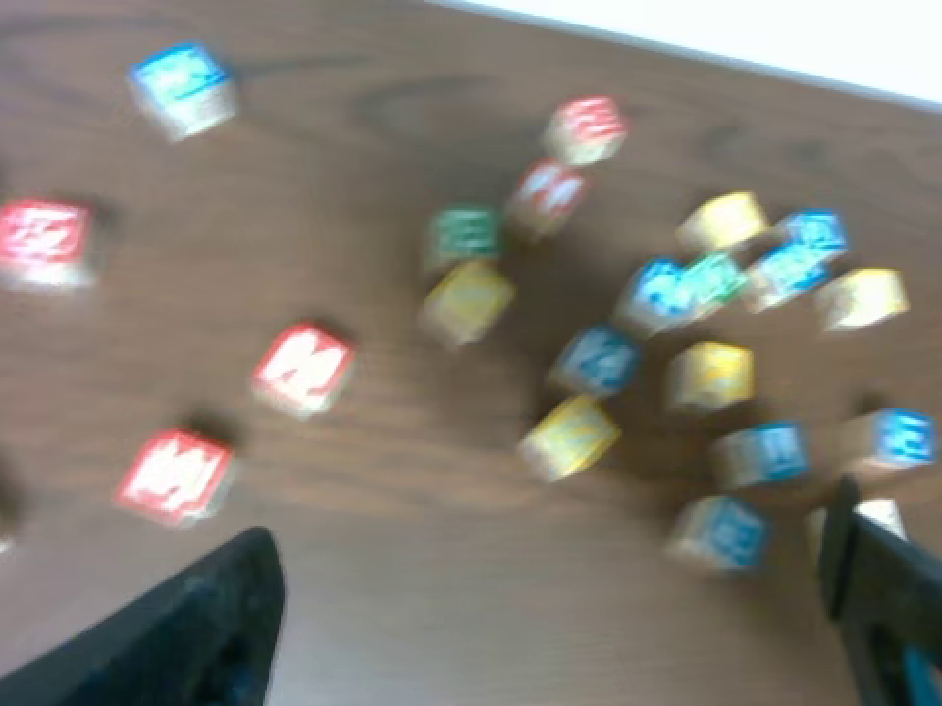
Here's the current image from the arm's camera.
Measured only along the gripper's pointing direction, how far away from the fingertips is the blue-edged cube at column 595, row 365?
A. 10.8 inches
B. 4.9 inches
A
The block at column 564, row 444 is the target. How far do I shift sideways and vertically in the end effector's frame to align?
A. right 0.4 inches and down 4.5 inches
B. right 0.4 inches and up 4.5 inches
A
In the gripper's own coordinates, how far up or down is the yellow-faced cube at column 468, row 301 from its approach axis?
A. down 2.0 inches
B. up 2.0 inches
A
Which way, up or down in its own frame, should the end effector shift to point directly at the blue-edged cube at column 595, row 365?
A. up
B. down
B
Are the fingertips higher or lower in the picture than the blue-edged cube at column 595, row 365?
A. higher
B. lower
B
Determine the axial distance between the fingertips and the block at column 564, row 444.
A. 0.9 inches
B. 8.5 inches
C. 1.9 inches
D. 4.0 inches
B
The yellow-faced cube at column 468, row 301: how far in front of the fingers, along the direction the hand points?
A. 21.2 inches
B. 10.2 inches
B
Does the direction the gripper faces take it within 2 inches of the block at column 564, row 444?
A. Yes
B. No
B
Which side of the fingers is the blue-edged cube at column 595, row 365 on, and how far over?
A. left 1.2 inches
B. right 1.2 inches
B
